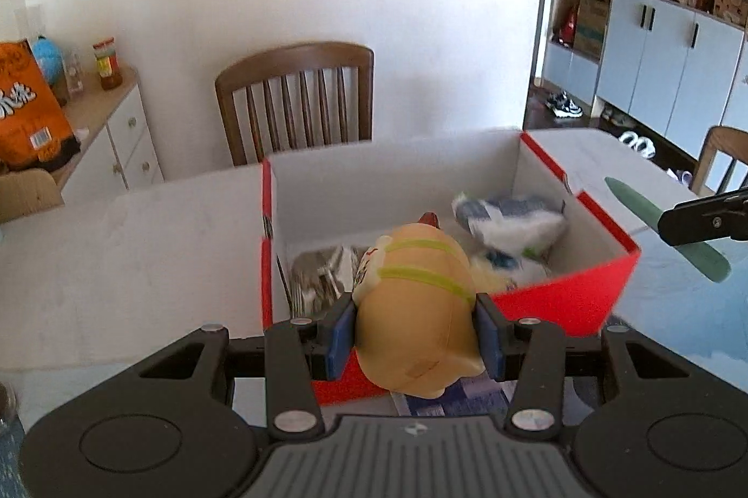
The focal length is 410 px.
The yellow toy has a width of 4.0 cm.
